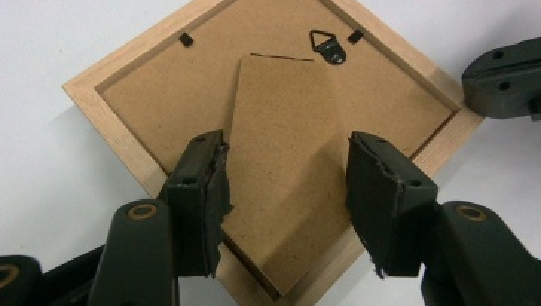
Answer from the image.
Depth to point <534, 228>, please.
14.7 cm, roughly.
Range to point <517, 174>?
I'd estimate 15.5 cm.
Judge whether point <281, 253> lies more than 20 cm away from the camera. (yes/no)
no
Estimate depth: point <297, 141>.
11.9 cm or so.
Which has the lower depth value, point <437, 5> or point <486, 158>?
Point <486, 158> is the nearer one.
